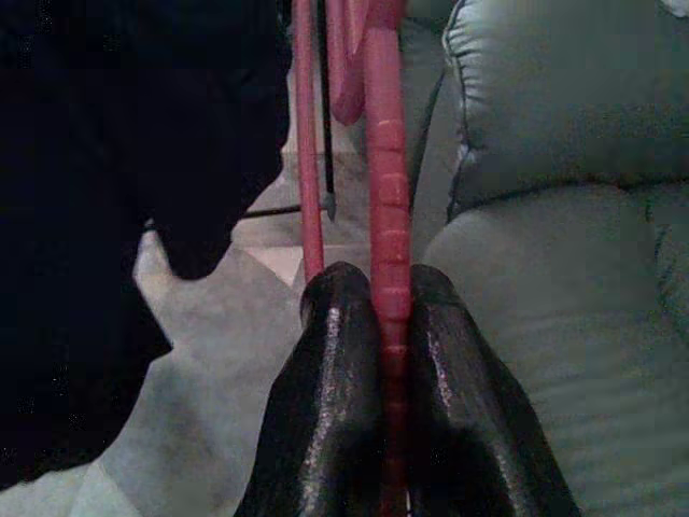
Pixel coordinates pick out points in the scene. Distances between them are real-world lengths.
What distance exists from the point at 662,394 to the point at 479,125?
32.4 cm

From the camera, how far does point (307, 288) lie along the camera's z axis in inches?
3.40

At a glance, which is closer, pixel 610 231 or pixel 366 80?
pixel 366 80

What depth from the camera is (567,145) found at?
478 mm

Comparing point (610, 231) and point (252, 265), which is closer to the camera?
point (610, 231)

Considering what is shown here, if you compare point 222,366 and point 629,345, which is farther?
point 222,366

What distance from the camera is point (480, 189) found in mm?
514

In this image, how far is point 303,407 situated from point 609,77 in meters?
0.544

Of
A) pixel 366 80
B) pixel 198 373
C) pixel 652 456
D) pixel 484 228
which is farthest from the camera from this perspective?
pixel 198 373

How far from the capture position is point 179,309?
893 mm

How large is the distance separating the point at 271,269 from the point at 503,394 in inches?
36.12

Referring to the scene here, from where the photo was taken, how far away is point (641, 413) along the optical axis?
1.323 ft

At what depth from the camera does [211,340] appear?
865 millimetres

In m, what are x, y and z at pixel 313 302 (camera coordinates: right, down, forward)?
(-0.005, 0.009, 0.078)

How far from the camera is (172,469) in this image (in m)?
0.737

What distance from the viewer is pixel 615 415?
0.404m

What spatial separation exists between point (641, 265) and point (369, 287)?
1.714 ft

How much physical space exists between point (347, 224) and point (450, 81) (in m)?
0.547

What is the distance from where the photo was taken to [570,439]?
405mm

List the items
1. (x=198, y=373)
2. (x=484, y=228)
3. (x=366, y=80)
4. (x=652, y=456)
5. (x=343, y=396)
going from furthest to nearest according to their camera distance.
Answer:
1. (x=198, y=373)
2. (x=484, y=228)
3. (x=652, y=456)
4. (x=366, y=80)
5. (x=343, y=396)

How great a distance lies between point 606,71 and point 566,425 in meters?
0.369

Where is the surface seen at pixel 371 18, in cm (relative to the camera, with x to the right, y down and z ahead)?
(0.5, -4.1, 7.7)

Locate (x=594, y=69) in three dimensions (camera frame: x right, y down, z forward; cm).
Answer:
(26.8, -19.6, 46.7)
